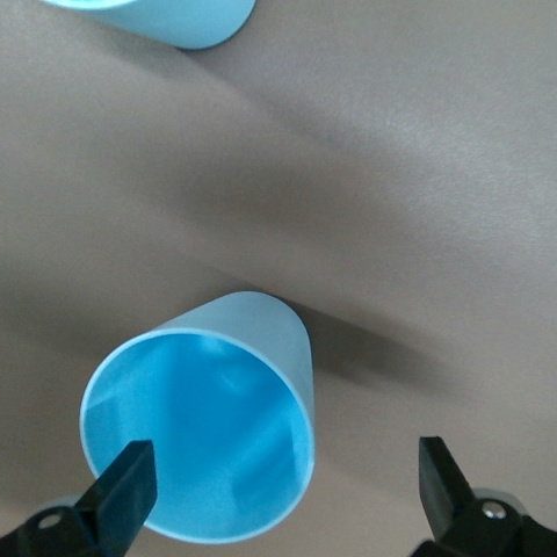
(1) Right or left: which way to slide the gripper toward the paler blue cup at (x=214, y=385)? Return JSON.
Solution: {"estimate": "left"}
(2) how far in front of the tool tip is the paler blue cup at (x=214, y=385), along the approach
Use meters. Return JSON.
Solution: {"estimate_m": 0.054}
